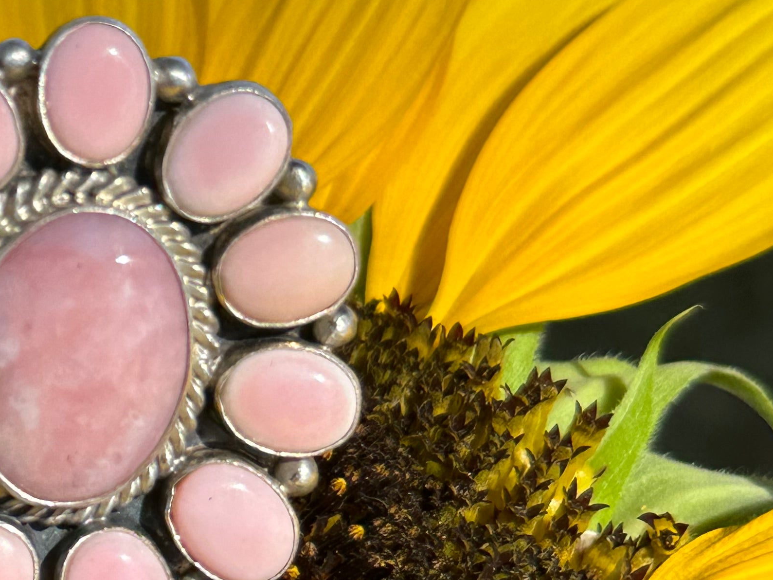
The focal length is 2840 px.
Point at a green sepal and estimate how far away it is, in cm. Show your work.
Position in the image: (631, 427)
Endpoints: (608, 519), (680, 311)
Size in the image = √((680 − 608)² + (519 − 311)²) = 220 px
Actual size ≈ 1.6 cm
Depth = focal length × actual size ÷ size in the image = 2840 × 1.6 ÷ 220 = 20.7 cm
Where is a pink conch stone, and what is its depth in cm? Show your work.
Position in the image: (76, 356)
Endpoints: (44, 499), (107, 213)
Size in the image = √((107 − 44)² + (499 − 213)²) = 293 px
Actual size ≈ 1.9 cm
Depth = focal length × actual size ÷ size in the image = 2840 × 1.9 ÷ 293 = 18.4 cm
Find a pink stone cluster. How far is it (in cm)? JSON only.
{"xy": [70, 343], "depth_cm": 18.6}
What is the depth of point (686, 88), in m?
0.206
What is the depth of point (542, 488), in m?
0.197
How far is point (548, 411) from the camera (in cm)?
20.3
